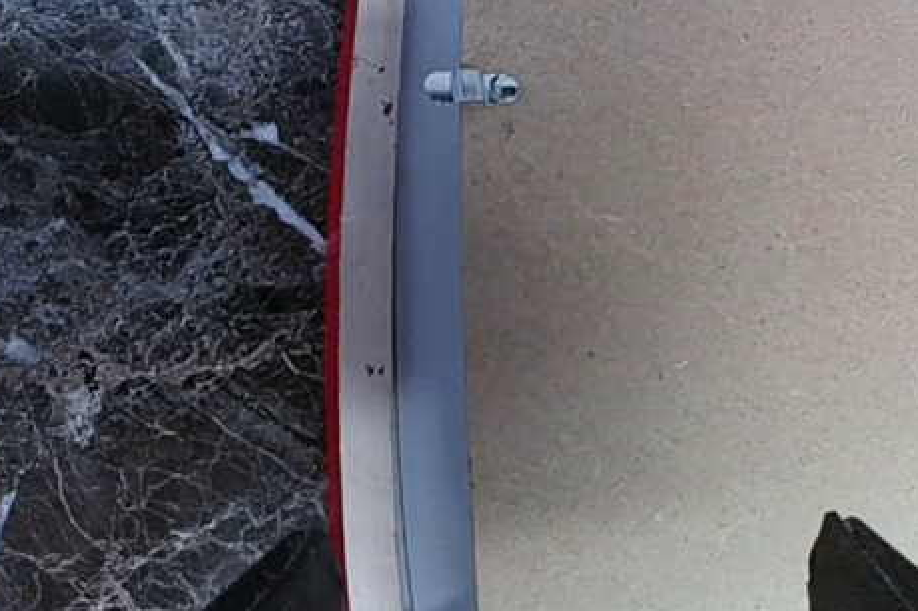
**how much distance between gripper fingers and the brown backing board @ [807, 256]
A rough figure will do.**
It's 4 in.

